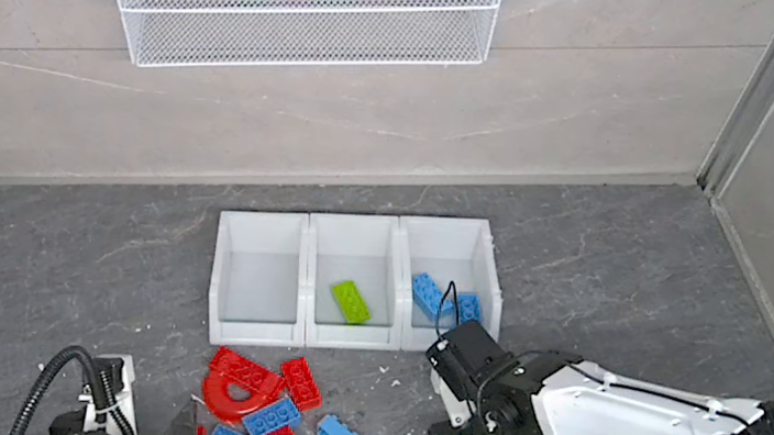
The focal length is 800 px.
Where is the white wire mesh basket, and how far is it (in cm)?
(427, 2), 89.7 cm
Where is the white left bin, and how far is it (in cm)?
(257, 294), 108.8 cm
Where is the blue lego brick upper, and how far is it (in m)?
(279, 414), 0.958 m
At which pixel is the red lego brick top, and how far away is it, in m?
(298, 374), 0.999 m
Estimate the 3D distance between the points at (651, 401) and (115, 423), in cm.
43.5
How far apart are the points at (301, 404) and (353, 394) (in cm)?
6.8
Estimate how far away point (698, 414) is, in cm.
54.7
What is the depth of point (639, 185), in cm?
124.9
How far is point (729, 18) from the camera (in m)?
1.056
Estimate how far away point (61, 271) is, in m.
1.130
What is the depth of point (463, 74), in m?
1.117
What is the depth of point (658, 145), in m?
1.225
